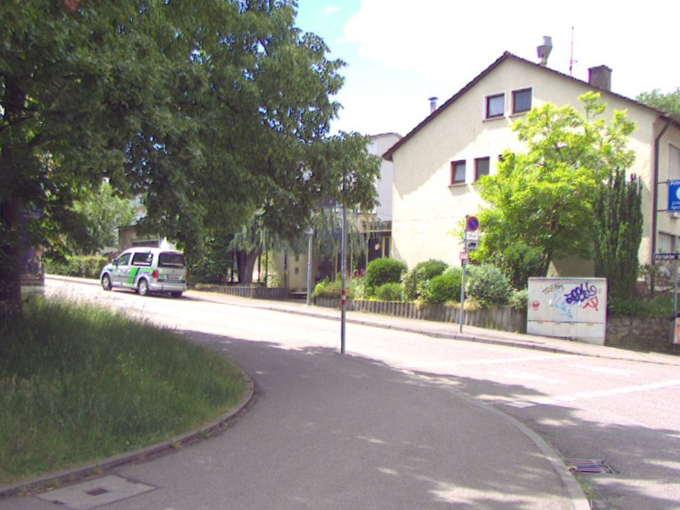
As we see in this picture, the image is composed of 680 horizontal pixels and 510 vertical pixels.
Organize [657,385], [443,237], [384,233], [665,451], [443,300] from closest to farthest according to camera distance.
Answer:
1. [665,451]
2. [657,385]
3. [443,300]
4. [443,237]
5. [384,233]

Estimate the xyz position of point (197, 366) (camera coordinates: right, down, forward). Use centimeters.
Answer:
(-188, 141, 978)

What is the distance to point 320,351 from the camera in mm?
13877

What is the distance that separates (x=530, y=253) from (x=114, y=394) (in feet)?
58.3

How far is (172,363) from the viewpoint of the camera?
9.55m

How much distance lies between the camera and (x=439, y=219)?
1244 inches

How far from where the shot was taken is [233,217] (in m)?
12.7

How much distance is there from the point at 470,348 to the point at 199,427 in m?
11.7

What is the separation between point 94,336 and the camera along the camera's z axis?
1094cm

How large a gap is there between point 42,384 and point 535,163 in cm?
1973

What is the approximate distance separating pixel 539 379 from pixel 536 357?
11.7 ft

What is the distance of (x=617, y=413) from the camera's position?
10.9 metres

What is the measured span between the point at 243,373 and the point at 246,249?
23.2 m

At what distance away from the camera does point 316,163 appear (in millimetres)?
11098

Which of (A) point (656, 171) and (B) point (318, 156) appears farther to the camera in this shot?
(A) point (656, 171)

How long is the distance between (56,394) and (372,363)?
22.1 ft

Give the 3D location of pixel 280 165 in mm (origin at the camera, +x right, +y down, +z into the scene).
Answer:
(-856, -1193, 10615)

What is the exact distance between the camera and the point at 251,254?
31.9 m

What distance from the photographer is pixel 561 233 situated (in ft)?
80.2

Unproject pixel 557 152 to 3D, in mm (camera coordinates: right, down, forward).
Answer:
(6614, -2989, 25209)

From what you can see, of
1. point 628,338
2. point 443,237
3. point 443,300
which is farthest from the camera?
point 443,237

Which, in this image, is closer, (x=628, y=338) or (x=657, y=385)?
(x=657, y=385)

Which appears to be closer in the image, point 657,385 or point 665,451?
point 665,451
